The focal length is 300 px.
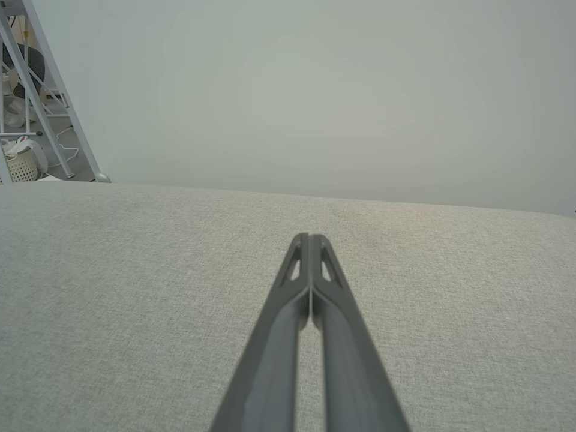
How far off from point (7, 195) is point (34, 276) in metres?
0.277

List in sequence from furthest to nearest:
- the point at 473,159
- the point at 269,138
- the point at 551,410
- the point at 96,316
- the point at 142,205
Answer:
the point at 269,138, the point at 473,159, the point at 142,205, the point at 96,316, the point at 551,410

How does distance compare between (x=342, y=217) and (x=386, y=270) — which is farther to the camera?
(x=342, y=217)

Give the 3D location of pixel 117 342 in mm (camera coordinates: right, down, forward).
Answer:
(-133, 99, 232)

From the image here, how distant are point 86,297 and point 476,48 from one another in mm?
580

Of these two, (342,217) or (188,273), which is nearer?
(188,273)

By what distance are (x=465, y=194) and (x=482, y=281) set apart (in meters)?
0.324

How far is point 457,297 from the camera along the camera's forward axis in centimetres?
26.0

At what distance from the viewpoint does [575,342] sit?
0.221 m

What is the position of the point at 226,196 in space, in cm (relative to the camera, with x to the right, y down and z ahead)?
(-8.7, -2.8, 41.8)

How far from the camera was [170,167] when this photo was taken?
70.4cm

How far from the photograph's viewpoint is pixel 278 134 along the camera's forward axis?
58.1 centimetres

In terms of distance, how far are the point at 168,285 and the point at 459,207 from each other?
1.217 ft

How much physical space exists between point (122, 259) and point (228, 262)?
11.3 cm

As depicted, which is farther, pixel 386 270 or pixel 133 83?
pixel 133 83

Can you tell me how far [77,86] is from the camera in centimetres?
65.1

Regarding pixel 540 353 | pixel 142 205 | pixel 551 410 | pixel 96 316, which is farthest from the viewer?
pixel 142 205

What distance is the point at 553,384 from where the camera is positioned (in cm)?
19.6

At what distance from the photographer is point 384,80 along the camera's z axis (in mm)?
475

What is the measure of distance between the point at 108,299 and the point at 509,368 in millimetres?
331

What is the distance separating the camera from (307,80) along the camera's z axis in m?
0.509

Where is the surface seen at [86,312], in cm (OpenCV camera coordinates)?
(-17.4, 8.3, 25.7)

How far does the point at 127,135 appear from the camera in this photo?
68.8 centimetres
